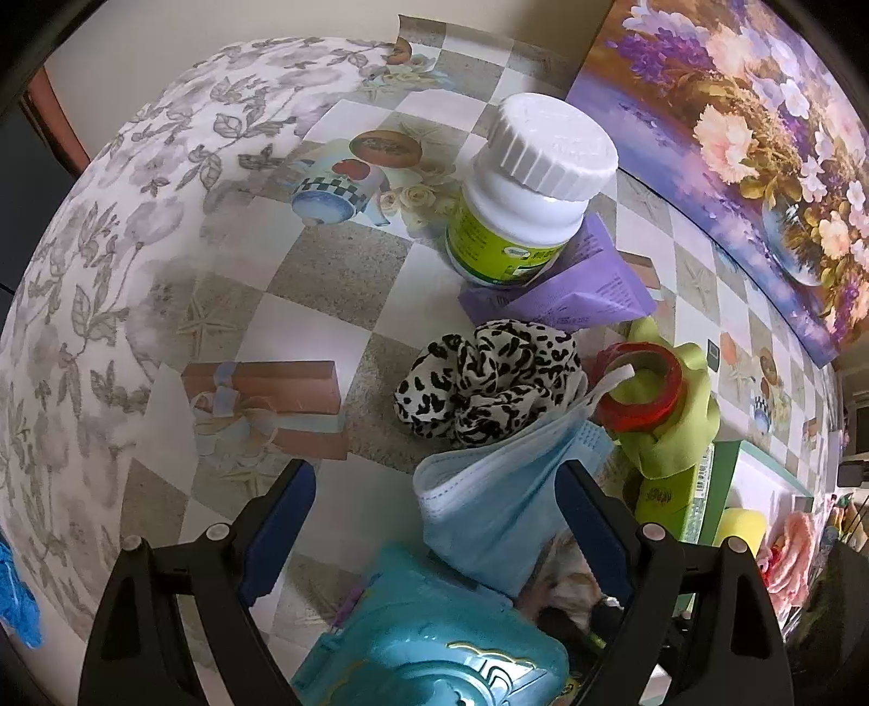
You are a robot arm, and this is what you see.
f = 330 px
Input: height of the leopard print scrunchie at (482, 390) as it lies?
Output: It's 4.5cm tall.
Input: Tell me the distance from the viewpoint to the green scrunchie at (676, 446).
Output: Maybe 13.1cm.
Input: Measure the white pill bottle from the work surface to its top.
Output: Its top is 10.2cm up.
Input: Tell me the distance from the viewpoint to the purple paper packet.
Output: Approximately 14.5cm.
